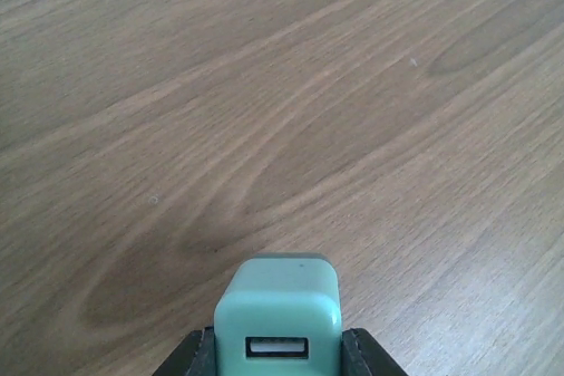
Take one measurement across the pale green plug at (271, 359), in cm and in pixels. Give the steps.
Actual span ≈ 2.4 cm
Edges: (216, 359), (339, 359)
Apparent span = 339 - 216 = 123 px
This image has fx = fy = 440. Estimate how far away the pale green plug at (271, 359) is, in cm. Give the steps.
Distance from the camera = focal length · actual span / apparent span = 440 · 2.4 / 123 = 8.6 cm
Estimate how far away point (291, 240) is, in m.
0.15
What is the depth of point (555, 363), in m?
0.18
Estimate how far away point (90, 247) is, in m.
0.13
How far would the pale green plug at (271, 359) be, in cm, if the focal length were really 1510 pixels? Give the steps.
Distance from the camera = focal length · actual span / apparent span = 1510 · 2.4 / 123 = 29.5 cm
